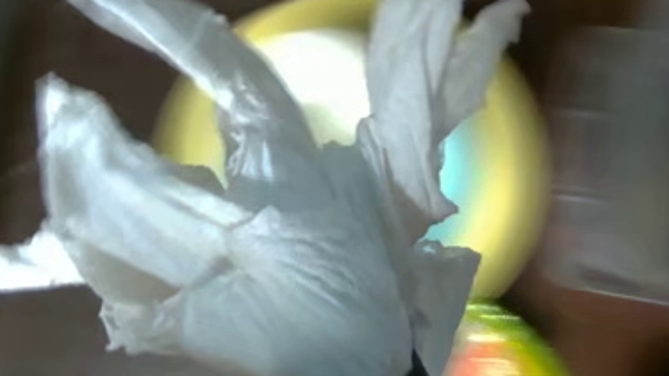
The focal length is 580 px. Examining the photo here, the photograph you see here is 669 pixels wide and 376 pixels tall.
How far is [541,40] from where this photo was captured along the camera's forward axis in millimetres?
312

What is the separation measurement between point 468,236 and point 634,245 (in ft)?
0.277

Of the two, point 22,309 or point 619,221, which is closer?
point 619,221

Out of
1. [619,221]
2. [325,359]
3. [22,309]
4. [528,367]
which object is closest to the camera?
[325,359]

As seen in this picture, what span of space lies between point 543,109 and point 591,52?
42 millimetres

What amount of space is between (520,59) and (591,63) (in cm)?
3.8

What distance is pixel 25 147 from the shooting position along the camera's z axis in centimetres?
33.1

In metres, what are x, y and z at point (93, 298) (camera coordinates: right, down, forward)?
(-0.129, 0.059, 0.317)

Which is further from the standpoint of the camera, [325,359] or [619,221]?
[619,221]

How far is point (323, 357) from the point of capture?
0.080 metres

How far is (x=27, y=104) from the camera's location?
33.4 centimetres

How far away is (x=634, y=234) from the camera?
29.3cm

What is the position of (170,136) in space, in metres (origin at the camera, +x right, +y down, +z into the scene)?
(-0.091, -0.029, 0.322)

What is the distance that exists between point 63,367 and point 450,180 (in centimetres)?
22.8

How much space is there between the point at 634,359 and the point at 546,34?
0.573ft

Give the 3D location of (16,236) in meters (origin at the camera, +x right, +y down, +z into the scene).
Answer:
(-0.176, 0.026, 0.326)

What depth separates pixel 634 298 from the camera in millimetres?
289

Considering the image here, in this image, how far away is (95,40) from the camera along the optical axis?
334 mm

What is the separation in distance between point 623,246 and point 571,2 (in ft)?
0.444

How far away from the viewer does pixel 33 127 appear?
13.07 inches

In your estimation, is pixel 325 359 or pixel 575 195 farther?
pixel 575 195

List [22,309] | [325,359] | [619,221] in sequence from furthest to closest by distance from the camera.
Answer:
1. [22,309]
2. [619,221]
3. [325,359]

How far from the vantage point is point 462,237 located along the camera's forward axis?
29.6 centimetres
